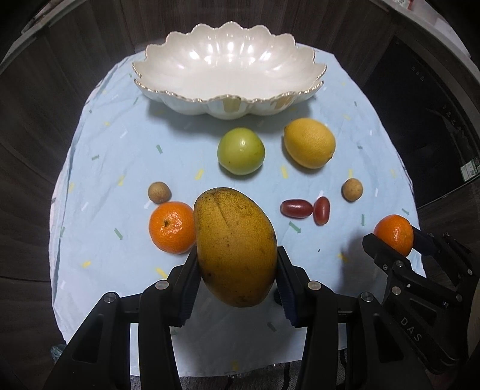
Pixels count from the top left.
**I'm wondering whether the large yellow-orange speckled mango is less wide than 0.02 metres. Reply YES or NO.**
NO

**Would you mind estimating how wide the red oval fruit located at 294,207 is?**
0.019 metres

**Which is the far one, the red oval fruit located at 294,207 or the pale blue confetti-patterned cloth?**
the pale blue confetti-patterned cloth

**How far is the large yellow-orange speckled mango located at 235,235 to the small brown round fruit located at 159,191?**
0.114 metres

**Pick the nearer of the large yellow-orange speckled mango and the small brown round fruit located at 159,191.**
the large yellow-orange speckled mango

